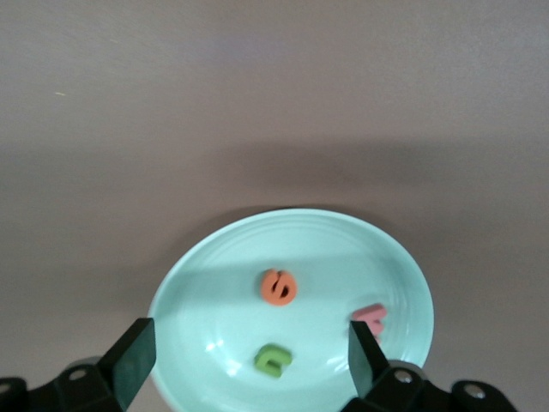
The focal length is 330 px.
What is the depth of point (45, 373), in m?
0.253
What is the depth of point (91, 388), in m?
0.100
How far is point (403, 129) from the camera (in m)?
0.217
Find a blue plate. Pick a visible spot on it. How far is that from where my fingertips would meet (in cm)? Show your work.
Where the fingertips would meet: pixel (254, 328), depth ≈ 16.4 cm
Blue plate: pixel (214, 319), depth ≈ 24.1 cm
Forward = object depth - fingertip depth = 24.1 - 16.4 = 7.7 cm
Right of the fingertips ≈ -3.4 cm
Down from the fingertips ≈ 2.2 cm
Distance = √(forward² + right² + down²) = √(7.7² + (-3.4)² + 2.2²) = 8.7 cm
